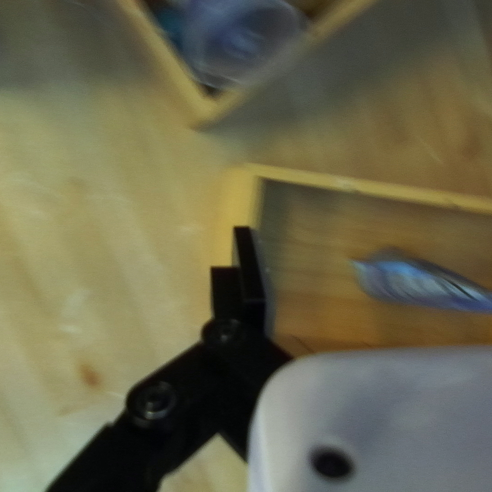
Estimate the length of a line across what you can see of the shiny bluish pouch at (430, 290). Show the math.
Actual size ≈ 3.4 cm
Opposite edges: (426, 307), (437, 265)
Size in pixels = √((437 − 426)² + (307 − 265)²) = 43 px
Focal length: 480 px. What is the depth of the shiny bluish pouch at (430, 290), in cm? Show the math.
Distance = focal length × actual size ÷ size in pixels = 480 × 3.4 ÷ 43 = 38.0 cm
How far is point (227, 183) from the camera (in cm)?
35.0
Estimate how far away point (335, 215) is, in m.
0.366
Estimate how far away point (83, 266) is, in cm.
34.1
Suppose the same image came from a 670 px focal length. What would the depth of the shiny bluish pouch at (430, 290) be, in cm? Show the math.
Distance = focal length × actual size ÷ size in pixels = 670 × 3.4 ÷ 43 = 53.0 cm
